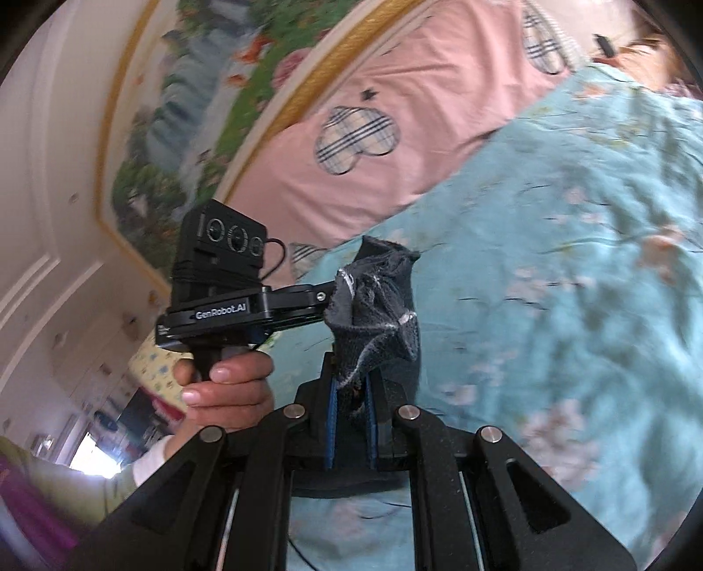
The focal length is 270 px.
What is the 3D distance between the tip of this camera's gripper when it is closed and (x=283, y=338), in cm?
69.5

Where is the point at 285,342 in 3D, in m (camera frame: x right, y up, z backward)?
(-0.180, -0.150, -0.744)

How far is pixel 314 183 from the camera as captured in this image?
654 mm

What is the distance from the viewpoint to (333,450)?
0.221 feet

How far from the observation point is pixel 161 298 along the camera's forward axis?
1685 mm

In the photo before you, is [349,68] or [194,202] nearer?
[349,68]

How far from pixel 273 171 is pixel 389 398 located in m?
0.72

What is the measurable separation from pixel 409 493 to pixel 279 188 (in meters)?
0.72

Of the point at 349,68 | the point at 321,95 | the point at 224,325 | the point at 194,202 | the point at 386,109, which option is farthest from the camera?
the point at 194,202

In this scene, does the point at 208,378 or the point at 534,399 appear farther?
the point at 208,378

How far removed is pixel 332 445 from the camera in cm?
6.9

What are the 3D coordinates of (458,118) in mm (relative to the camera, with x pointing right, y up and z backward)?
(236, 372, -468)

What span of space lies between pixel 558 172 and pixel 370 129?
1.468 feet

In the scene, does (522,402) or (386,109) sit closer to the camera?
(522,402)

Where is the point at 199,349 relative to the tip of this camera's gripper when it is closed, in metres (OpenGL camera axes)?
(-0.111, -0.007, -0.044)

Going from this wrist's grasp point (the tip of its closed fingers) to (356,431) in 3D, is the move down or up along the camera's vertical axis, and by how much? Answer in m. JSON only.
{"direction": "down", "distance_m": 0.031}

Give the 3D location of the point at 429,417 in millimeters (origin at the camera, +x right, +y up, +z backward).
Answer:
(24, -39, -74)

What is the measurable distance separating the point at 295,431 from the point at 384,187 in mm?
630

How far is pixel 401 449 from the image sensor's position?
0.219 feet

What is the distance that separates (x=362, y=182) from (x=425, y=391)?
0.53 m

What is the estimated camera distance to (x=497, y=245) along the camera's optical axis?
0.971ft

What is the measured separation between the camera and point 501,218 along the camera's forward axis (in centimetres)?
31.4

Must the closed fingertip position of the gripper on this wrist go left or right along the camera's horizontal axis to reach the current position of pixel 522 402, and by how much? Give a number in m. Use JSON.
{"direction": "right", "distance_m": 0.121}

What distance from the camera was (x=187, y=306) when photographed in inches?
5.41

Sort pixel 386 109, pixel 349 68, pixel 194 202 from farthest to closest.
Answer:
pixel 194 202, pixel 349 68, pixel 386 109

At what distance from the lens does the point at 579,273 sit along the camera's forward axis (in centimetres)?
16.9

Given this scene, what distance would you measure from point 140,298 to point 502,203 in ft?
8.36
